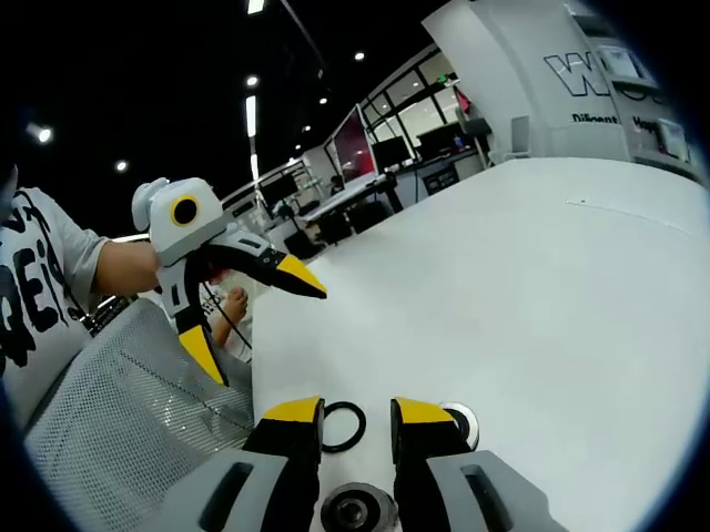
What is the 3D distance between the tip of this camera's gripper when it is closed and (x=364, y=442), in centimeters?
5.4

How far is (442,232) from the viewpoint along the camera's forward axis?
1.332 ft

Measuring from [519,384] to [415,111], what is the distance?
409.4 centimetres

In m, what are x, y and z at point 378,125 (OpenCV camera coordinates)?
(0.396, -2.934, 3.643)

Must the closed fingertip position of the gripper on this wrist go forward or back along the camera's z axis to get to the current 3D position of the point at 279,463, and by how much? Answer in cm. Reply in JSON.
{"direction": "back", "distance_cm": 7.0}

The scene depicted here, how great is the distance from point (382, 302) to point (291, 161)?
5.157 meters

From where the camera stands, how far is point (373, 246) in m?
0.497

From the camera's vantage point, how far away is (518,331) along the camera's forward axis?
15.7 cm

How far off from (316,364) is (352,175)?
718 mm

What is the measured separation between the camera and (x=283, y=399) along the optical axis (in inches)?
8.28

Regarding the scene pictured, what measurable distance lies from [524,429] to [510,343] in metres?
0.076

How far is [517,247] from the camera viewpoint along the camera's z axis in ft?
0.839

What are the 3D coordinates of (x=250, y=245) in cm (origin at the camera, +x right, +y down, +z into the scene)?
(-10.0, -3.5, 20.1)

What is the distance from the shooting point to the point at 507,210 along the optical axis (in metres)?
0.366

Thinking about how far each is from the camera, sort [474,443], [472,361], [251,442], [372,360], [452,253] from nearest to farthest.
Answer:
[251,442]
[474,443]
[472,361]
[372,360]
[452,253]

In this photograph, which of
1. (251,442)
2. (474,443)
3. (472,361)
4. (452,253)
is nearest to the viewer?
(251,442)

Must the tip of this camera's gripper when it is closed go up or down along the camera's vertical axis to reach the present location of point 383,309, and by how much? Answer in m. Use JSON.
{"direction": "up", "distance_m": 0.030}

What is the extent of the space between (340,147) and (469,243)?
2.273 ft

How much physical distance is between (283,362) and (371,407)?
144mm

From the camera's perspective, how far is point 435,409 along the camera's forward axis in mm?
84

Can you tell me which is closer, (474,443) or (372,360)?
(474,443)

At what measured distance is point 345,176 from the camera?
2.777 feet

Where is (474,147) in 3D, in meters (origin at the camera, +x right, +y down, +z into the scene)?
(1.183, -1.374, 1.874)

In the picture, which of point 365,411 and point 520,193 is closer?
point 365,411

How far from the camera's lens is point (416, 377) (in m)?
0.173

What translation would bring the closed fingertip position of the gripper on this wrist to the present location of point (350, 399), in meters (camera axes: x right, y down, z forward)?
(-0.010, 0.037, 0.056)

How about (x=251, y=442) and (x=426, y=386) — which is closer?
(x=251, y=442)
